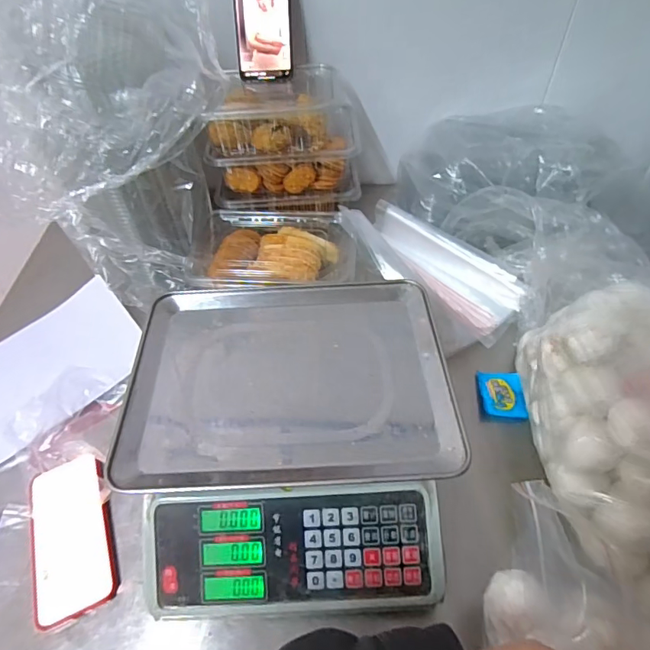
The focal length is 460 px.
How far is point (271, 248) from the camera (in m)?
0.667
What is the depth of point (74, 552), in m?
0.486
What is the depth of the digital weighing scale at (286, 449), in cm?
49.8
